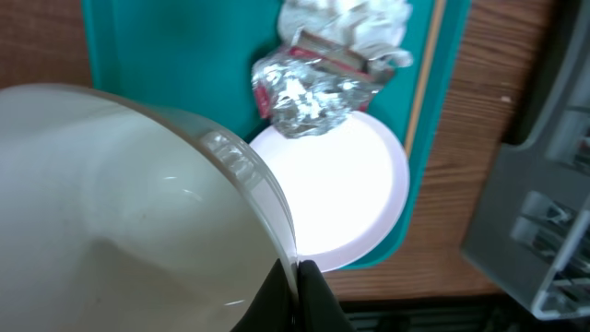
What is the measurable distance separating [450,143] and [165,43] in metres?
0.298

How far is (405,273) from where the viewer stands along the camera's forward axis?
398mm

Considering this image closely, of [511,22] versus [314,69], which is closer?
[314,69]

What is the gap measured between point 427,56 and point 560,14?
14.5 cm

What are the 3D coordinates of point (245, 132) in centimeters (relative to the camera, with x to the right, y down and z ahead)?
(-4.6, -3.2, 27.4)

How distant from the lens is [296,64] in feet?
0.664

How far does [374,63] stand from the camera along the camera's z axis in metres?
0.225

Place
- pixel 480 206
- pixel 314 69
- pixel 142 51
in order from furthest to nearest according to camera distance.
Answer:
pixel 480 206 → pixel 142 51 → pixel 314 69

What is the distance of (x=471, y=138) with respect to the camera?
0.334 metres

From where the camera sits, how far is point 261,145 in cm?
26.9

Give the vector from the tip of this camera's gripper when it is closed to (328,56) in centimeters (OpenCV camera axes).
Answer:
(2.3, -10.7, 10.4)

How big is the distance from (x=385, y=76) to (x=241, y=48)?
0.388 feet

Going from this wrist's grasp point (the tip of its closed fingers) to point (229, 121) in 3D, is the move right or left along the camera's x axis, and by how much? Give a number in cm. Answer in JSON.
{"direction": "left", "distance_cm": 5.8}

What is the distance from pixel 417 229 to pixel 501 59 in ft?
0.682

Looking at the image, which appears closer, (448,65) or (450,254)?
(448,65)

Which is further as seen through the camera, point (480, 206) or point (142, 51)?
point (480, 206)

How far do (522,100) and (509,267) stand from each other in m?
0.187

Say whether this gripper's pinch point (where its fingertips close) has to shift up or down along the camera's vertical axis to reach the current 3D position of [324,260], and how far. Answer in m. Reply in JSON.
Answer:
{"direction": "down", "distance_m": 0.072}

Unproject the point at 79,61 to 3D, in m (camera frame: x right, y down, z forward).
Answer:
(-0.167, -0.082, 0.230)

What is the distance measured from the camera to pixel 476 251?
37.7cm

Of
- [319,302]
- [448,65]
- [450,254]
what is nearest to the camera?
[319,302]

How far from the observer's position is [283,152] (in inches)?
11.27

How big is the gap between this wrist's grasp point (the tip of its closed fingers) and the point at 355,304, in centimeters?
34.6

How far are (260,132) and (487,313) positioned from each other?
433 mm

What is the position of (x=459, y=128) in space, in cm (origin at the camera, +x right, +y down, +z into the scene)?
(17.9, -4.2, 32.5)

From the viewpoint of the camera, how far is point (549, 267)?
0.966ft

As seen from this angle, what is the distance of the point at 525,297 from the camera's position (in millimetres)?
318
